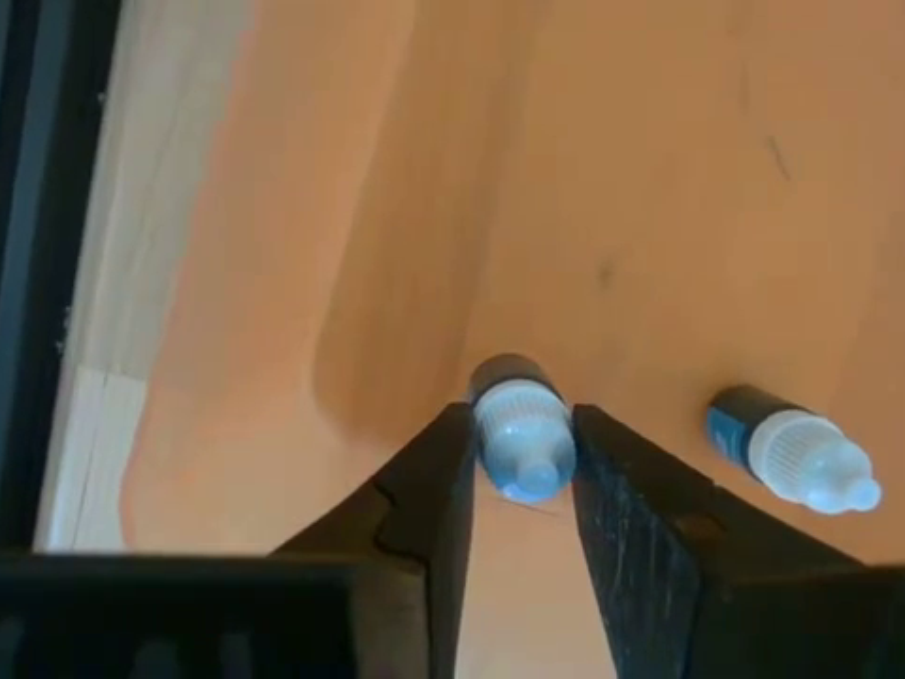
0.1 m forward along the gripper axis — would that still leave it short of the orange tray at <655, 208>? no
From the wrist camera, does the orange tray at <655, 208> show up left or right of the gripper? right
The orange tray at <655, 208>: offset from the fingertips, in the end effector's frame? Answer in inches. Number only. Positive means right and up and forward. [1.3, 1.3, 2.0]
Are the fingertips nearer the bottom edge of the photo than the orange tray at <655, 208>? yes
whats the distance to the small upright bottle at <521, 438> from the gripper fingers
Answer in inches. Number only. 0.5
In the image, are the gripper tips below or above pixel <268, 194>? below
